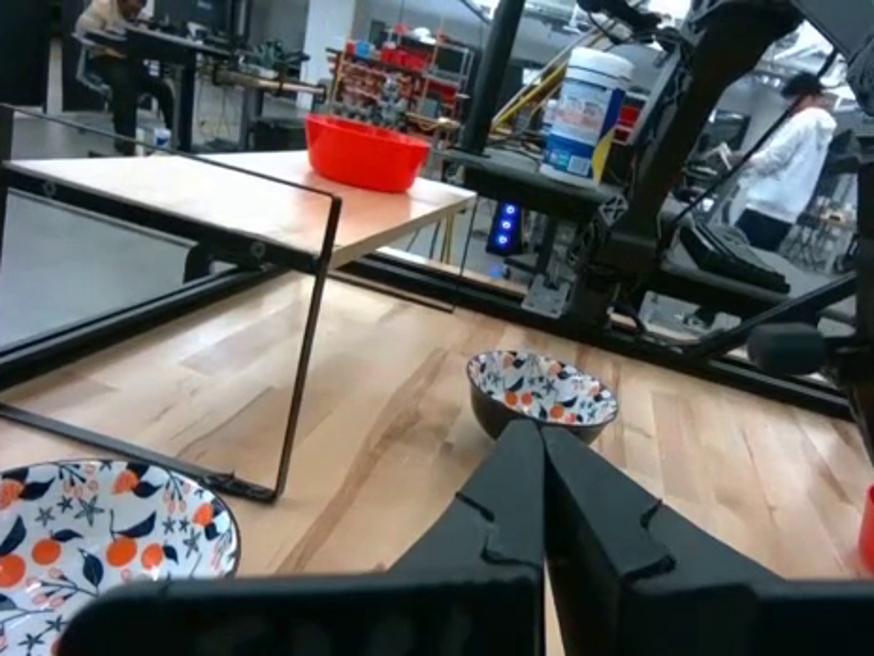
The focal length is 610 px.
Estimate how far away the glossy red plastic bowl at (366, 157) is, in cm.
70.2
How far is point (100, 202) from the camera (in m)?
0.382
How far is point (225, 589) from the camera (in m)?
0.035
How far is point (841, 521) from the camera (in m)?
0.644
